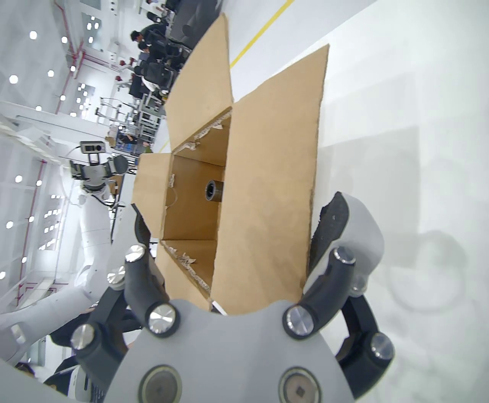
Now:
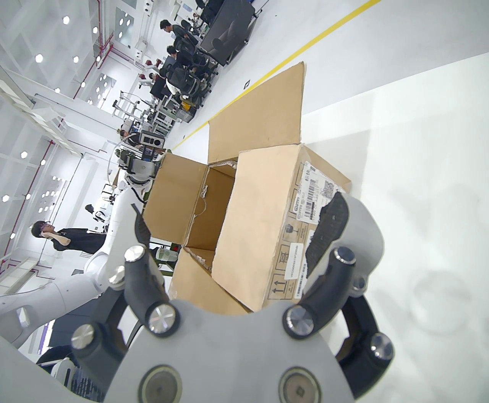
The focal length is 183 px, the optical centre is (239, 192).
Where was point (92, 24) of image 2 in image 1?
[60, 35]
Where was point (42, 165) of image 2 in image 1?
[38, 185]
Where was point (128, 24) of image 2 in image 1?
[97, 28]
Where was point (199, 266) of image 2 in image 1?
[170, 258]
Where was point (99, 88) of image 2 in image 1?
[80, 98]
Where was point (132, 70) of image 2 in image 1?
[109, 74]
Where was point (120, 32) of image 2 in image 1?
[89, 37]
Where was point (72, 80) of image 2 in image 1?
[51, 95]
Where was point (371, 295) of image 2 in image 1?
hidden
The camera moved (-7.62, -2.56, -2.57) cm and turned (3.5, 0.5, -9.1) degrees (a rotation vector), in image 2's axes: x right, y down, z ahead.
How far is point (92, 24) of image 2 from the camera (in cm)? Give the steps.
Match in image 1: (60, 35)
Lens distortion: too large to triangulate
Depth by eye ~ 487.5 cm
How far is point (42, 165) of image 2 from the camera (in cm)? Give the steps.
Match in image 1: (38, 185)
Lens distortion: too large to triangulate
Depth by eye ~ 544.0 cm
